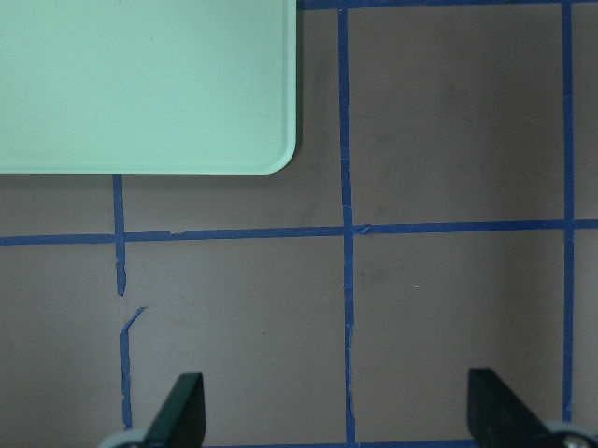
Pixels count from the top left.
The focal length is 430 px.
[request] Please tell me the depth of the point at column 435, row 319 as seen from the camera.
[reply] It's about 0.478 m away.
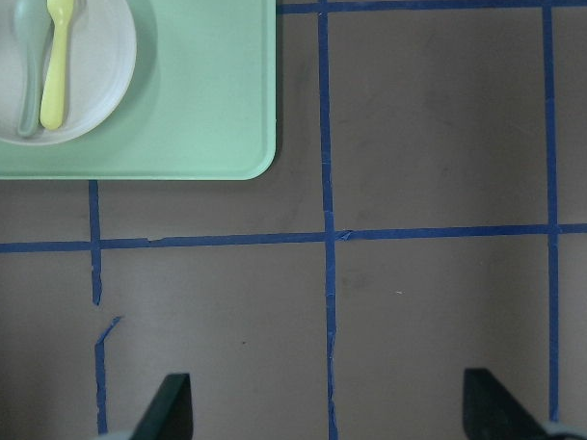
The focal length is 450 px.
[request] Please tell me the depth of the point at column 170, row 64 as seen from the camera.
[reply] It's about 0.461 m away.
